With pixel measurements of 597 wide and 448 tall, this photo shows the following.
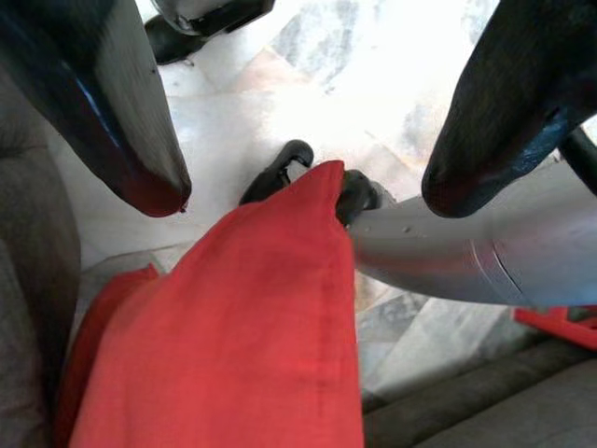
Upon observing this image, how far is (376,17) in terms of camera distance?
0.69 m

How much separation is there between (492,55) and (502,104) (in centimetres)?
1.0

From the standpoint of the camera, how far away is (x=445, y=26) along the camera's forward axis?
0.74 m

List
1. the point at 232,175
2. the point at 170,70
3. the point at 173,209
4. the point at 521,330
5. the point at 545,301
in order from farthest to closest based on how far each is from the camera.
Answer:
the point at 521,330 → the point at 232,175 → the point at 170,70 → the point at 545,301 → the point at 173,209

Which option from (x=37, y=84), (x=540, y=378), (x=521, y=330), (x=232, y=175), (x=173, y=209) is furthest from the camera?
(x=521, y=330)

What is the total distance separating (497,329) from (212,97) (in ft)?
3.17

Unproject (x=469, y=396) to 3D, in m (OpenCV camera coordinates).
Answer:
(0.396, 0.409, 0.860)

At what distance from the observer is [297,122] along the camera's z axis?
684 millimetres

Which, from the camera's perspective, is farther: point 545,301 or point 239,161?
point 239,161

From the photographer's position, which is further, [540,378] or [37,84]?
[540,378]

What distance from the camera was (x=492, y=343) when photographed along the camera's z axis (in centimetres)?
103.8

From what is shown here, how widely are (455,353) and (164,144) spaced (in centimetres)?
108.5

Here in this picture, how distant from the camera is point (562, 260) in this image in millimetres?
198

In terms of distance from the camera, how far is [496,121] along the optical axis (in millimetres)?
70

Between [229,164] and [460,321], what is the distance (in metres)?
0.74

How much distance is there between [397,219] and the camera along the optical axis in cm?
30.2

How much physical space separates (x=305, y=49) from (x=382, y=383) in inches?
31.08

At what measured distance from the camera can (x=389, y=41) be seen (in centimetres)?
70.7

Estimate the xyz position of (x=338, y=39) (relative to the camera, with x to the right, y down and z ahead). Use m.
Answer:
(0.068, -0.333, 0.671)

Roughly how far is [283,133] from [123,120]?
63.3 cm

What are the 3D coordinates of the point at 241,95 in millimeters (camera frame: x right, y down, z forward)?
(-104, -220, 640)

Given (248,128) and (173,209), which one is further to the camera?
(248,128)

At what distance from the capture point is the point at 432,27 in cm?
73.4
